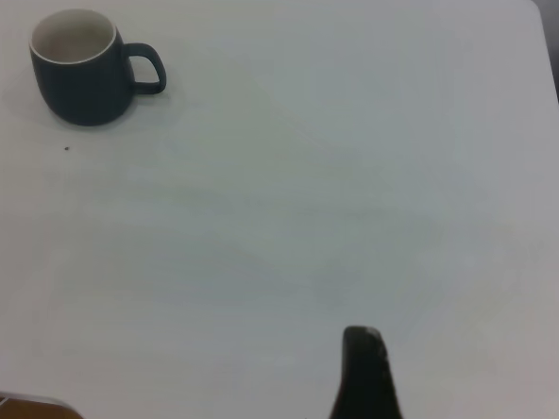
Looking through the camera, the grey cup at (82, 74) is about 21.2 inches away.
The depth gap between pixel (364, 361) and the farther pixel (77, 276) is 16.1 inches.
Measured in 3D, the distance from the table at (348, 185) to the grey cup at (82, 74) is 10.9 inches.
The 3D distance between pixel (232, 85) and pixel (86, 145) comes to 6.8 inches.
